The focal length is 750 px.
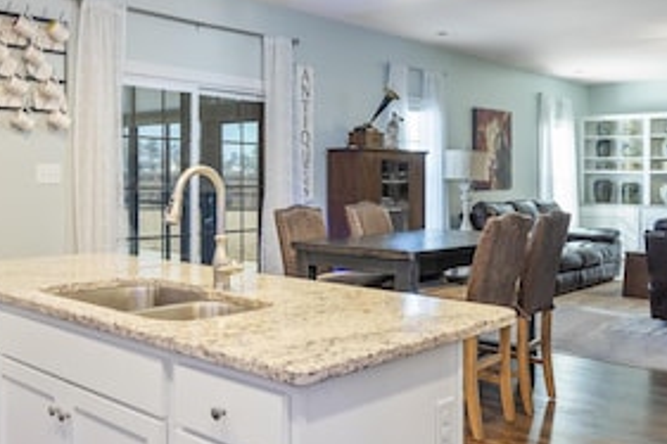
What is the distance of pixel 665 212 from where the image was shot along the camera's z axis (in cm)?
1104

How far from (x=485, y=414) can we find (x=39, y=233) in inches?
108

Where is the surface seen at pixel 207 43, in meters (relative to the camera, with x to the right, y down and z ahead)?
(-0.97, -1.36, 5.62)

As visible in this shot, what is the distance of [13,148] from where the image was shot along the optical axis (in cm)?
431

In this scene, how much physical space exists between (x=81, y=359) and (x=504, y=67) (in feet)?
27.7

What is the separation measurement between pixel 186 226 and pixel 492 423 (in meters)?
2.68

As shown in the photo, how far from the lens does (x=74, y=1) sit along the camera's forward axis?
4.61 metres

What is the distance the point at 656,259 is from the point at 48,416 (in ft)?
17.3

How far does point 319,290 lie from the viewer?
7.66ft

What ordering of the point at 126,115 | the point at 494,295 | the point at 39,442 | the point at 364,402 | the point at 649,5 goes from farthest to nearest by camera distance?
1. the point at 649,5
2. the point at 126,115
3. the point at 494,295
4. the point at 39,442
5. the point at 364,402

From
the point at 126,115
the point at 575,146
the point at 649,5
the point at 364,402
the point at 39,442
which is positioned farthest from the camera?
the point at 575,146

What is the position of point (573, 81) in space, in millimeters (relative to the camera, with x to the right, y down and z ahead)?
(3450, -2070, 11422)

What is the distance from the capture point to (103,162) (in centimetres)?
469

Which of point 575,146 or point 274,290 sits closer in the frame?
point 274,290

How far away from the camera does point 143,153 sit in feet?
16.9

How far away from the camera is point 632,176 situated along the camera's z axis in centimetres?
1145

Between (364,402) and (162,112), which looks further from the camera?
(162,112)

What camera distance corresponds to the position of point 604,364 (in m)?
5.06

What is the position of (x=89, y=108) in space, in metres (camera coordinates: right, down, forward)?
(-1.56, -0.72, 4.61)

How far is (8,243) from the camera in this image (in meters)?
4.32

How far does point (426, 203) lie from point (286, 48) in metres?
2.34

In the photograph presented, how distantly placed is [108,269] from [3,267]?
423mm

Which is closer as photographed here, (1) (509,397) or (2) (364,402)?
(2) (364,402)
